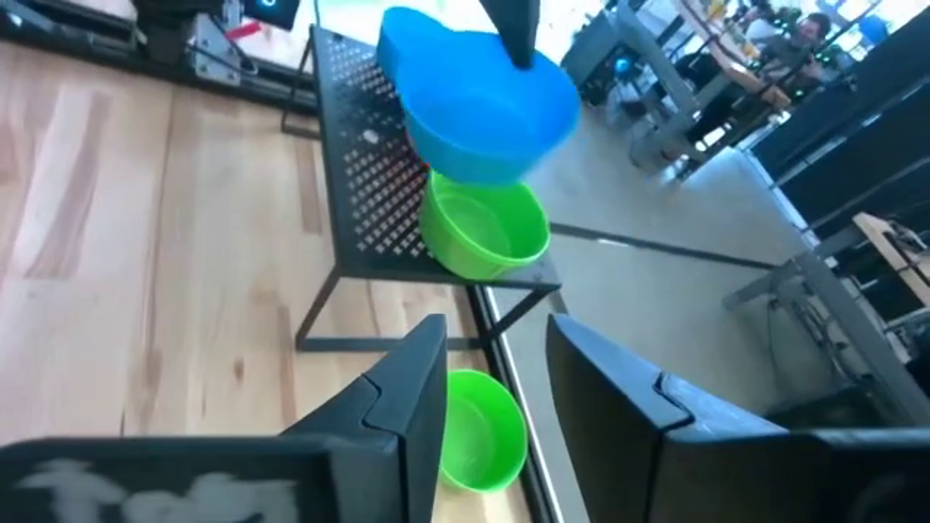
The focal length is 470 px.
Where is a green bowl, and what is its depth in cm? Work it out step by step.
Location: (483, 220)
Opposite edges: (420, 221), (549, 238)
Span in the image = √((549 − 420)² + (238 − 221)²) = 130 px
Actual span ≈ 11.7 cm
Depth = focal length × actual span ÷ span in the image = 470 × 11.7 ÷ 130 = 42.3 cm
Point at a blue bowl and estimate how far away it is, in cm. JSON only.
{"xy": [491, 114], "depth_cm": 35.2}
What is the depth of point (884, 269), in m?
2.409
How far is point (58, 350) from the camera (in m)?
0.364
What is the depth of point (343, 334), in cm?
49.9
